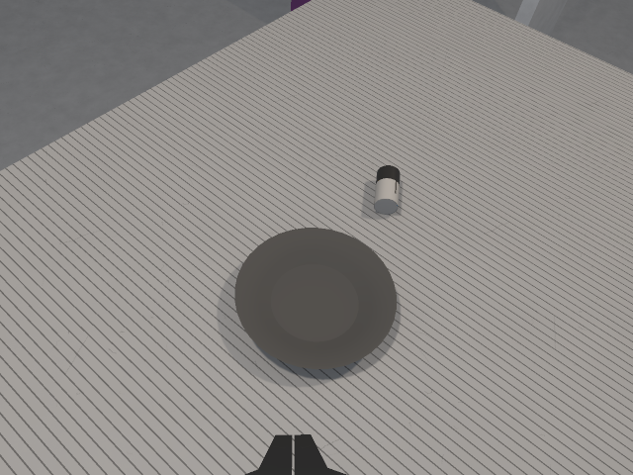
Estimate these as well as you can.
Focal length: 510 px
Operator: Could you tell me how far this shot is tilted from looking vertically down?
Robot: 37°
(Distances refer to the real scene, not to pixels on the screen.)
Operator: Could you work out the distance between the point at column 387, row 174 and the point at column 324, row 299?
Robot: 162 mm
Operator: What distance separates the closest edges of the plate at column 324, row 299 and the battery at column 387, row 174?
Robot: 57 mm
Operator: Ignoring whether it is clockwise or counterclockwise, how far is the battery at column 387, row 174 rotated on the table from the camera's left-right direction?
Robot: 82°
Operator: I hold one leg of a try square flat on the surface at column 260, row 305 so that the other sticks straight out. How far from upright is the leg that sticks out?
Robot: 29°
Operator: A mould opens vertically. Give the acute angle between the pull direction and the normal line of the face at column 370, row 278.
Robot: 30°
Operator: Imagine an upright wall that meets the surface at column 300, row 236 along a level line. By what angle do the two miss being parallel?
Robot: 61°
